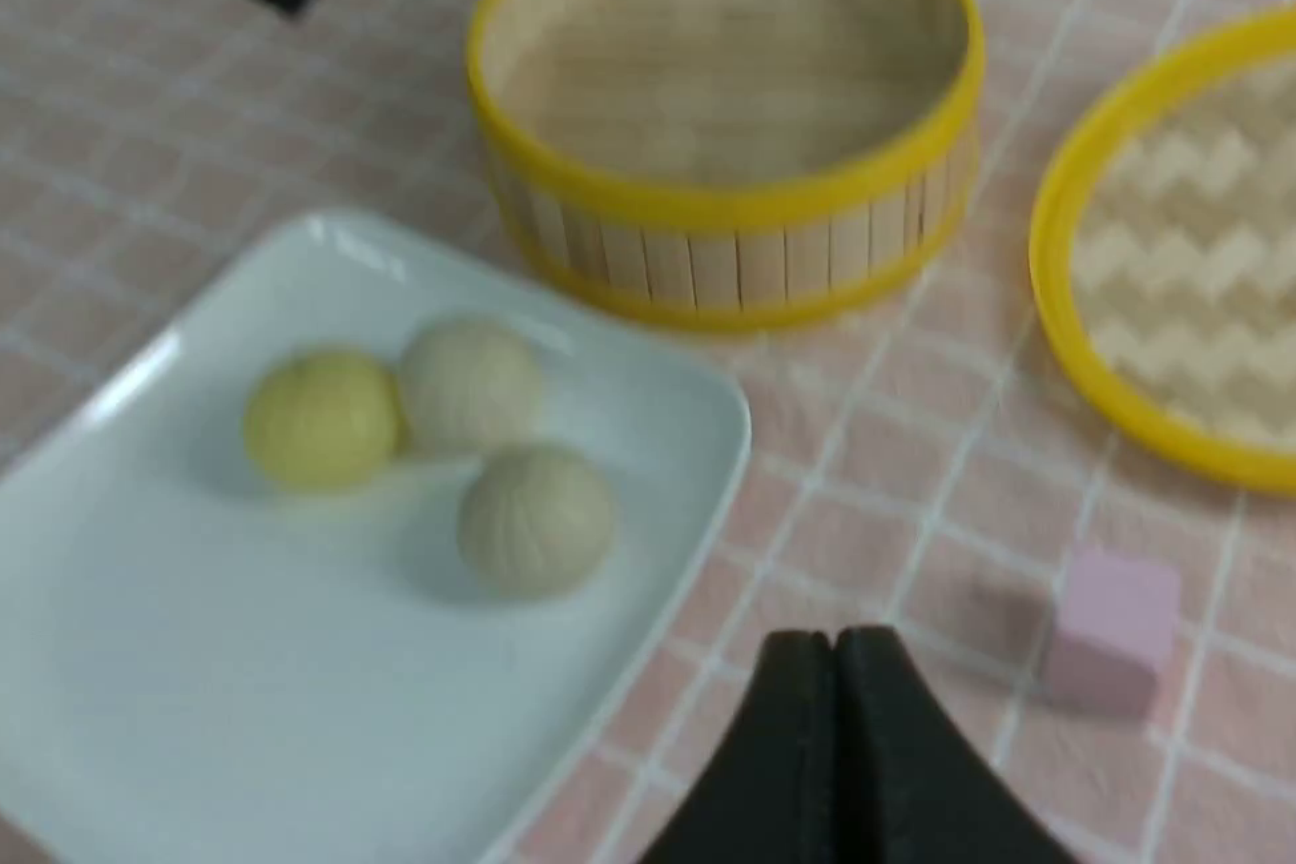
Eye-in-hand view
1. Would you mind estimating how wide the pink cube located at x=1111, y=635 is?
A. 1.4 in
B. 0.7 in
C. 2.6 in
A
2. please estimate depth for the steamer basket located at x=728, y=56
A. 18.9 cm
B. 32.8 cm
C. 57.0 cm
C
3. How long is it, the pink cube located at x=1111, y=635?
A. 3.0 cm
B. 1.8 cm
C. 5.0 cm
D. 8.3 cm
C
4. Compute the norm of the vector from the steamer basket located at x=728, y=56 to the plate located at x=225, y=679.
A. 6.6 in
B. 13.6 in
B
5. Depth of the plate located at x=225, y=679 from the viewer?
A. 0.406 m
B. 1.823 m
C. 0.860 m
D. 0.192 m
A
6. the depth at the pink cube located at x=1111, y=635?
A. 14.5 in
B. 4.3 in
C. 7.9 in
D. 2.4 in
A
